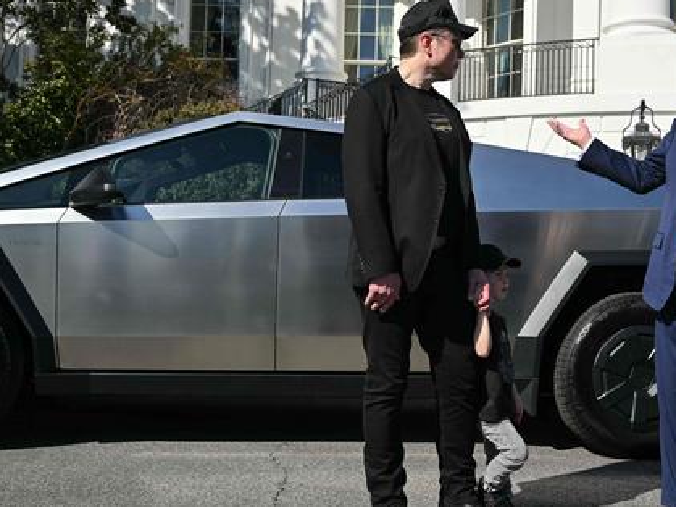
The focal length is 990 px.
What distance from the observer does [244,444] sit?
188 inches

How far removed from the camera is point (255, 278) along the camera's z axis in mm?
4393

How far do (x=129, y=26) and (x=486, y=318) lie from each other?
43.8ft

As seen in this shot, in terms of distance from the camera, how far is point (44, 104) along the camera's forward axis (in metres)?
12.5

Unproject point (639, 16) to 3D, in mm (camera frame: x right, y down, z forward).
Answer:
(4639, -3634, 15181)

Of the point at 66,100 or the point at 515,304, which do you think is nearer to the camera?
the point at 515,304

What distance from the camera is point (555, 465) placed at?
4467 millimetres

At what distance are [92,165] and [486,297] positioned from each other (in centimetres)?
215

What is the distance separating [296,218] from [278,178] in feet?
0.84

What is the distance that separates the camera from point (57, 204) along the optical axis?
4507 mm

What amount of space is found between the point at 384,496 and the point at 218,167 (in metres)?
1.95

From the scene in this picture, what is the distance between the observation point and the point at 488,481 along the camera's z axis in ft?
11.3

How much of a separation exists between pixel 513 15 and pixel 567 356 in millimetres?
15513

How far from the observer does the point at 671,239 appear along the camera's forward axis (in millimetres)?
3341

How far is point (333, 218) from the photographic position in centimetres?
443

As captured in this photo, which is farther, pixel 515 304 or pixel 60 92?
pixel 60 92

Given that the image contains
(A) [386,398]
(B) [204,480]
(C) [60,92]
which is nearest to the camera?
(A) [386,398]

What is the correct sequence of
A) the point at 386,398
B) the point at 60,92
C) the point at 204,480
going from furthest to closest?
the point at 60,92
the point at 204,480
the point at 386,398

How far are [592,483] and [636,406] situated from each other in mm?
505

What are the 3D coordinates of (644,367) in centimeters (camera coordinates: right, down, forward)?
(138, 51, 446)

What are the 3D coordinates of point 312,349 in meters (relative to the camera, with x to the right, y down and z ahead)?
(-0.12, 0.43, 4.42)

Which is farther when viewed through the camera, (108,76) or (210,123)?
(108,76)

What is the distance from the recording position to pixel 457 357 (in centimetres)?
332
